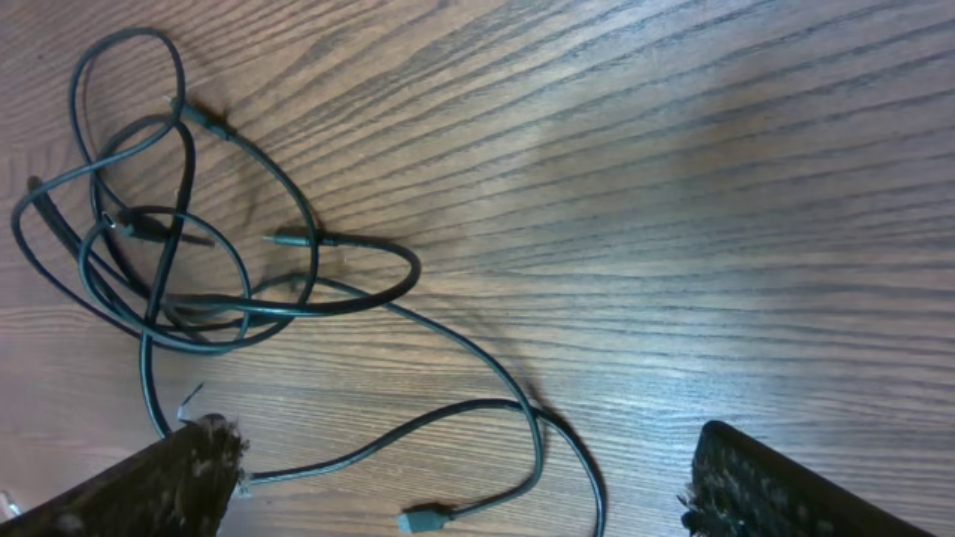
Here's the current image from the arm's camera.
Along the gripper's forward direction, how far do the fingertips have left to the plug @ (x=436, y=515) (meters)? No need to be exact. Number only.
0.14

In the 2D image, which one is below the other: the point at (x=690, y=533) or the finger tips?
the point at (x=690, y=533)

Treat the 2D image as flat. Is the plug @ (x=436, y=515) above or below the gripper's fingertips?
below

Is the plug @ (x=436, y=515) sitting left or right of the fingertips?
left

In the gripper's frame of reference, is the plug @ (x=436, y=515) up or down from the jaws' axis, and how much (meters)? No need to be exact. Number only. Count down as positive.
0.20

